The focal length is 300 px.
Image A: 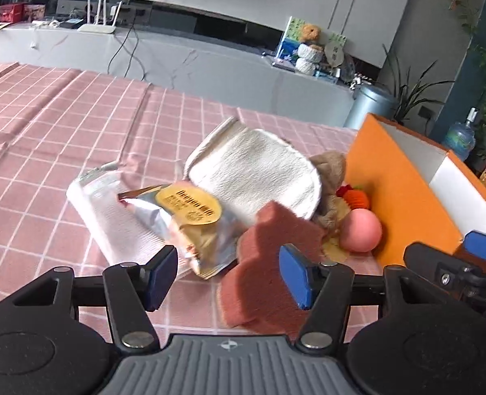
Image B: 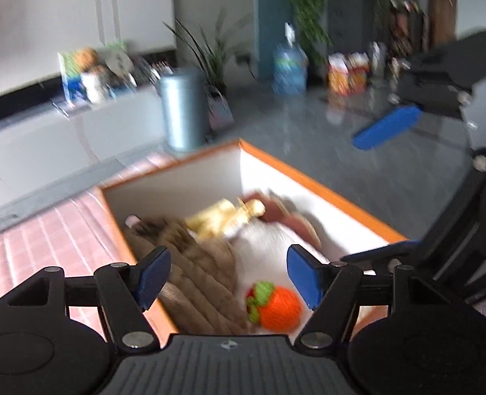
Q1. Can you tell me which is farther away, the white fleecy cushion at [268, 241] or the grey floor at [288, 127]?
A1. The grey floor is more distant.

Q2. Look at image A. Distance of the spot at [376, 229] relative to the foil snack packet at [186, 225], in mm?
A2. Best guess: 218 mm.

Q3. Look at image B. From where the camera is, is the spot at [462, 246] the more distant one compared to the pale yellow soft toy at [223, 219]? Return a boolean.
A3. false

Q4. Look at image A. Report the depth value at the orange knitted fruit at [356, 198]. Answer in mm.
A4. Approximately 388 mm.

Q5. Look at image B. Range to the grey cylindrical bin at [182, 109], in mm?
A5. That's 1464 mm.

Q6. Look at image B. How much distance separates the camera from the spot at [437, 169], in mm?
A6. 1390 mm, roughly.

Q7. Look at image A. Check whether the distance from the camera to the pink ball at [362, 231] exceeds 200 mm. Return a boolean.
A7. true

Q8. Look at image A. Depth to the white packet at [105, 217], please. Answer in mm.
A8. The depth is 278 mm.

